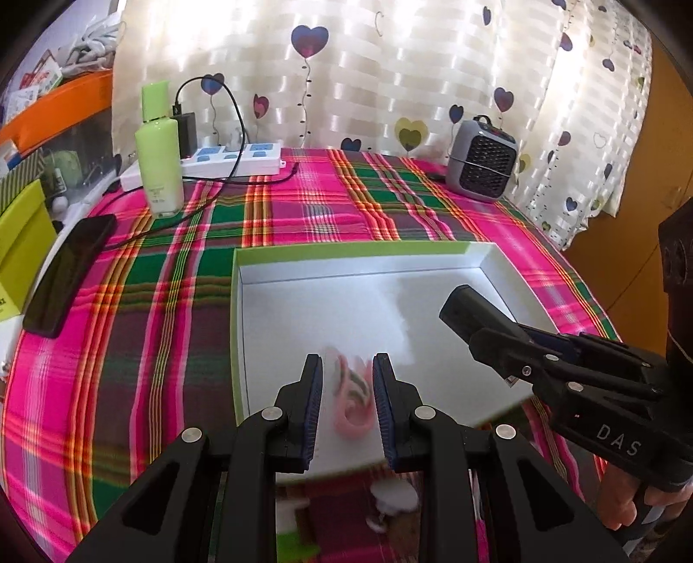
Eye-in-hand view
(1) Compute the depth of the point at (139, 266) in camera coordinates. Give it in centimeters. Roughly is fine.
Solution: 19 cm.
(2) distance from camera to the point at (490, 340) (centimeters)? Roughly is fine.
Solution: 12 cm.
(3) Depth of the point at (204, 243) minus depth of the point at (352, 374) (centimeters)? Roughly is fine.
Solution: 7 cm.
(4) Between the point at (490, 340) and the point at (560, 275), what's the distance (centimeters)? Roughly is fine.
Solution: 31 cm.
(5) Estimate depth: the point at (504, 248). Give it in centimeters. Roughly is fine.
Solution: 31 cm.
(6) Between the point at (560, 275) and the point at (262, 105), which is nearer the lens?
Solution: The point at (560, 275).
